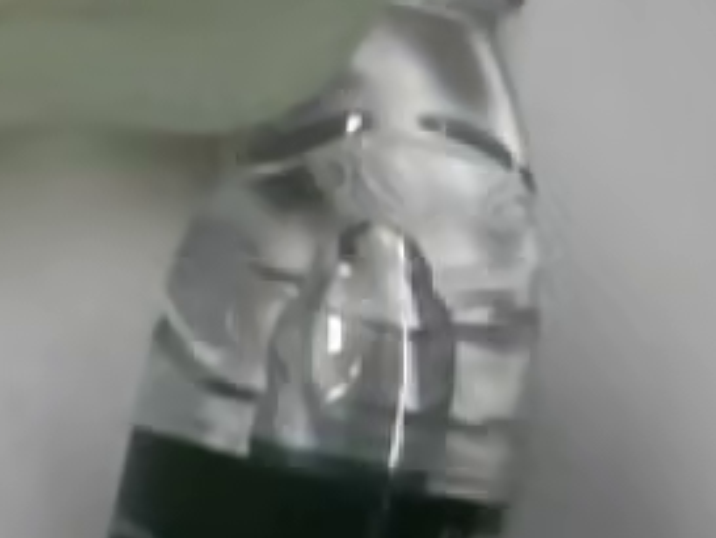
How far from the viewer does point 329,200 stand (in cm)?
17.8

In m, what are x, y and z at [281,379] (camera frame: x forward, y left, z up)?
(0.173, 0.010, -0.015)

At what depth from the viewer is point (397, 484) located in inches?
6.80

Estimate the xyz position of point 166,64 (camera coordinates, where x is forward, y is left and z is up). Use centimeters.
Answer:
(19.9, 2.9, 3.1)

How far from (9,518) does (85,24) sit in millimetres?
86

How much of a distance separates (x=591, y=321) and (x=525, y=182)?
0.156 feet

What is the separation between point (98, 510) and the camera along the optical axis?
0.22m

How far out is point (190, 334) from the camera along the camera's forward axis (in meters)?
0.18

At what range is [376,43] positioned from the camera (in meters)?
0.18

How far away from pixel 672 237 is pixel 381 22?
8.1 cm

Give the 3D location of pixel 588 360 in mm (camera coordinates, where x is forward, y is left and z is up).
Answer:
(233, -42, -17)

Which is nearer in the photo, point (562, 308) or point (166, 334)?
point (166, 334)

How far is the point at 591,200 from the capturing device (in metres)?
0.23

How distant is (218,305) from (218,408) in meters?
0.01

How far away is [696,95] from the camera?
238mm

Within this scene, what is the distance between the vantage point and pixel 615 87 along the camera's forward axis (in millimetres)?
237

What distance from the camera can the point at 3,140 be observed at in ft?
0.74

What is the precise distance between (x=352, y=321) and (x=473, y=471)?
0.03m
